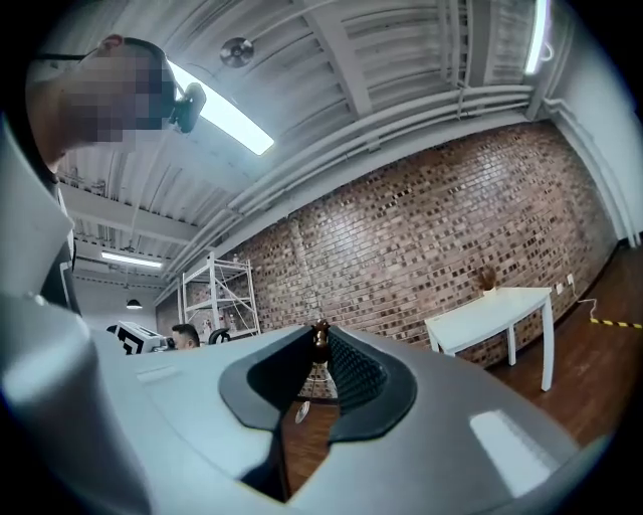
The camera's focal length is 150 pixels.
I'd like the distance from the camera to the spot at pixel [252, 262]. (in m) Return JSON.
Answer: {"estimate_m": 2.09}
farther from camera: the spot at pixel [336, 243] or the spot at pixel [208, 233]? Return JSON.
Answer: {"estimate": "spot at pixel [208, 233]"}
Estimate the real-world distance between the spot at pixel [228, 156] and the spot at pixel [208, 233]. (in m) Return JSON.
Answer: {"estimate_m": 1.36}
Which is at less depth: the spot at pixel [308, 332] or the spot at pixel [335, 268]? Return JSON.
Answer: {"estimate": "spot at pixel [308, 332]"}
